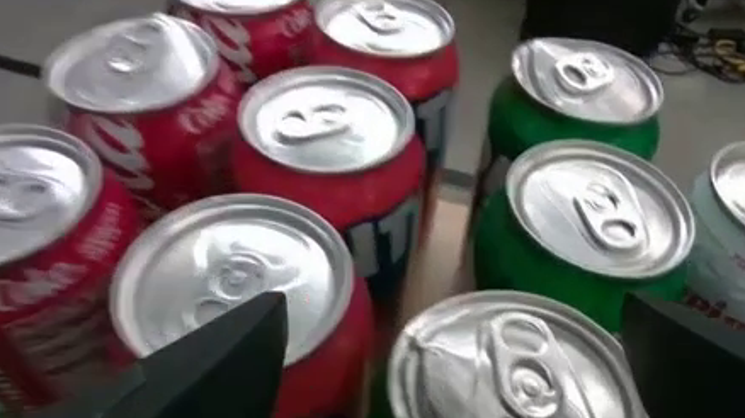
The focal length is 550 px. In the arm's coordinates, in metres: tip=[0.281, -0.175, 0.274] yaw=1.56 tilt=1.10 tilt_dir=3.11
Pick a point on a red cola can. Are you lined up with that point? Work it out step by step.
Red cola can: pixel (242, 245)
Going straight down, the gripper lands at: (462, 355)
Offset right in the image ≈ -0.052 m
Offset up in the image ≈ 0.027 m
Image right, in the arm's axes = (cos(yaw), sin(yaw)) = (cos(1.56), sin(1.56)) = (0.011, 1.000)
Image up, in the arm's axes = (-sin(yaw), cos(yaw)) = (-1.000, 0.011)
Move = offset right · image right + offset up · image up = -0.052 · (0.011, 1.000) + 0.027 · (-1.000, 0.011) = (-0.028, -0.052) m
Goal = tip + move = (0.281, -0.175) + (-0.028, -0.052) = (0.253, -0.227) m
Length of the move = √((-0.028)² + (-0.052)²) = 0.059 m
Lined up (within 0.02 m)? 0.059 ≥ 0.02, so no
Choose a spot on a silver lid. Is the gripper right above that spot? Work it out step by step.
Silver lid: pixel (601, 209)
Going straight down, the gripper lands at: (462, 355)
Offset right in the image ≈ 0.042 m
Offset up in the image ≈ 0.048 m
Image right, in the arm's axes = (cos(yaw), sin(yaw)) = (cos(1.56), sin(1.56)) = (0.011, 1.000)
Image up, in the arm's axes = (-sin(yaw), cos(yaw)) = (-1.000, 0.011)
Move = offset right · image right + offset up · image up = 0.042 · (0.011, 1.000) + 0.048 · (-1.000, 0.011) = (-0.048, 0.043) m
Goal = tip + move = (0.281, -0.175) + (-0.048, 0.043) = (0.233, -0.132) m
Length of the move = √((-0.048)² + 0.043²) = 0.064 m
Lined up (within 0.02 m)? 0.064 ≥ 0.02, so no
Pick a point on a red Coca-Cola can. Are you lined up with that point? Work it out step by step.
Red Coca-Cola can: pixel (7, 220)
Going straight down, the gripper lands at: (462, 355)
Offset right in the image ≈ -0.110 m
Offset up in the image ≈ 0.031 m
Image right, in the arm's axes = (cos(yaw), sin(yaw)) = (cos(1.56), sin(1.56)) = (0.011, 1.000)
Image up, in the arm's axes = (-sin(yaw), cos(yaw)) = (-1.000, 0.011)
Move = offset right · image right + offset up · image up = -0.110 · (0.011, 1.000) + 0.031 · (-1.000, 0.011) = (-0.032, -0.110) m
Goal = tip + move = (0.281, -0.175) + (-0.032, -0.110) = (0.249, -0.285) m
Length of the move = √((-0.032)² + (-0.110)²) = 0.115 m
Lined up (within 0.02 m)? 0.115 ≥ 0.02, so no
